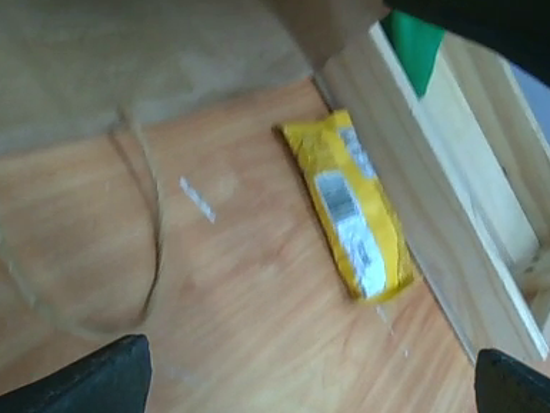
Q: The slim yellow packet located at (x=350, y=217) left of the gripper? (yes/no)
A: No
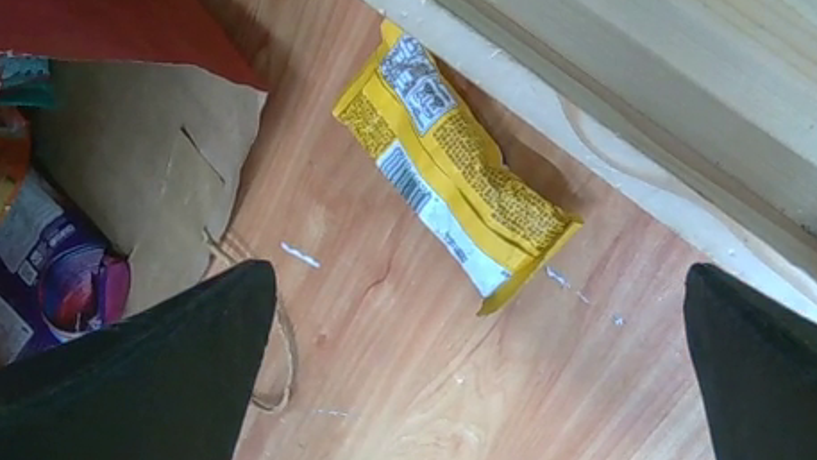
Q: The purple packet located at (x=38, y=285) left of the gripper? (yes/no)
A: Yes
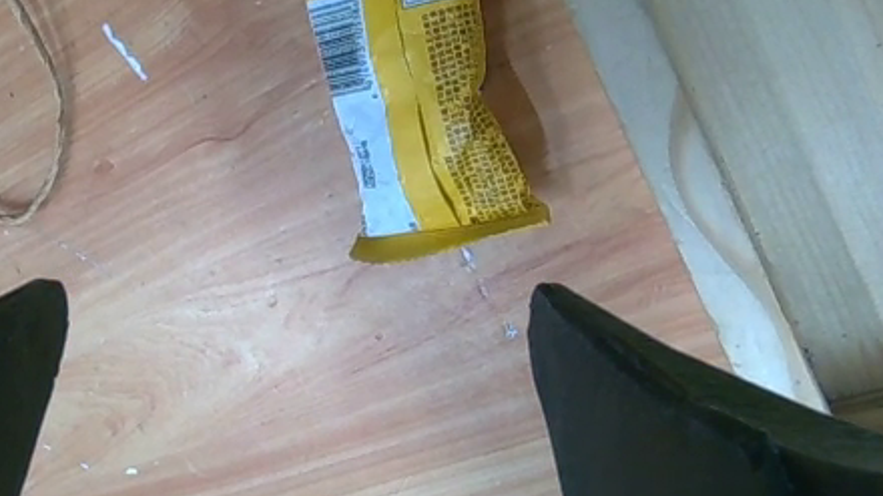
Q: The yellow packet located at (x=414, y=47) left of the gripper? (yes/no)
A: No
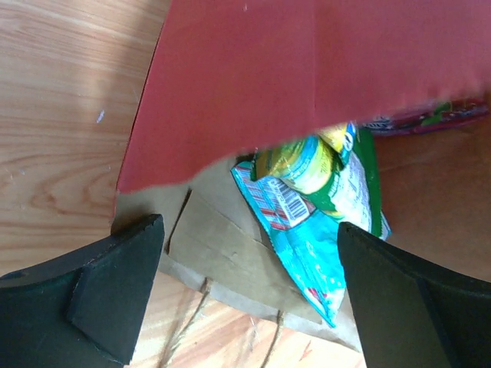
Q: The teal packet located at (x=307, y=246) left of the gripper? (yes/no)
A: No
